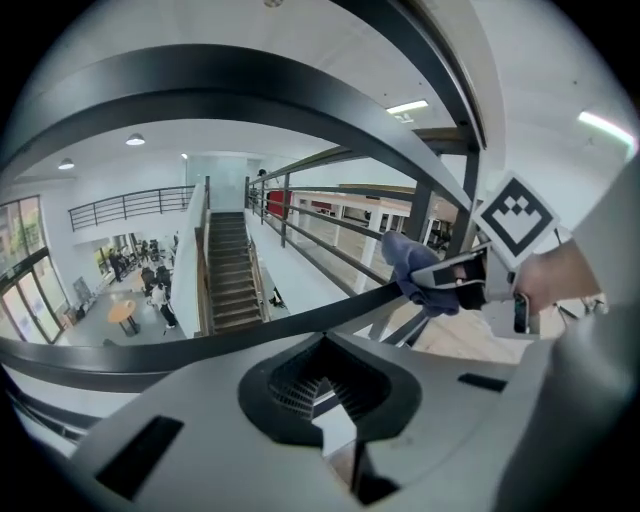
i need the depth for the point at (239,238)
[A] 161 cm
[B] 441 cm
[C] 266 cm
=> B
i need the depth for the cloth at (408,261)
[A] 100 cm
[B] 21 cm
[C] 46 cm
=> B
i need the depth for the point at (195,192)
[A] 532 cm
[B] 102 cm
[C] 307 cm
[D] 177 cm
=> C
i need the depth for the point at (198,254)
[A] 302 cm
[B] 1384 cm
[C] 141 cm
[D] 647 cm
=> A
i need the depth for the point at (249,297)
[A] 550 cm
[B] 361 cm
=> B
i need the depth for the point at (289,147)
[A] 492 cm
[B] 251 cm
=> A
